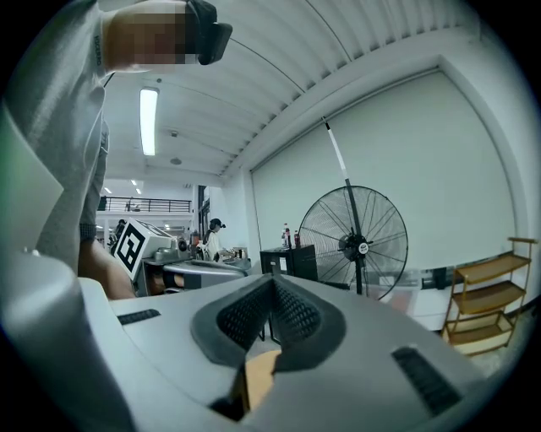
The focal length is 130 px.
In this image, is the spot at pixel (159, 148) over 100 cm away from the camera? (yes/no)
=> yes
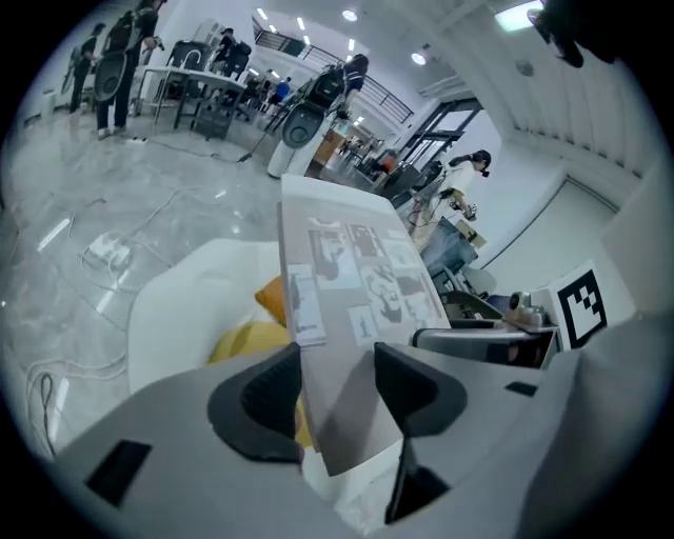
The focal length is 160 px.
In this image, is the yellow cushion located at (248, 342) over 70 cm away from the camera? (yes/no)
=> no
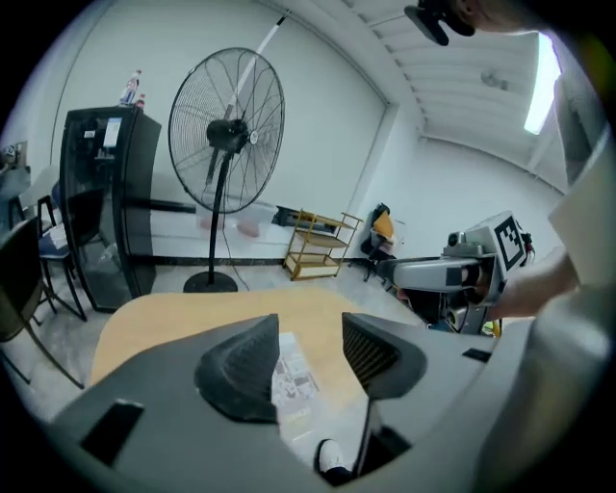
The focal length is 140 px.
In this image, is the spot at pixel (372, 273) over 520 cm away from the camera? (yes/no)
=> no
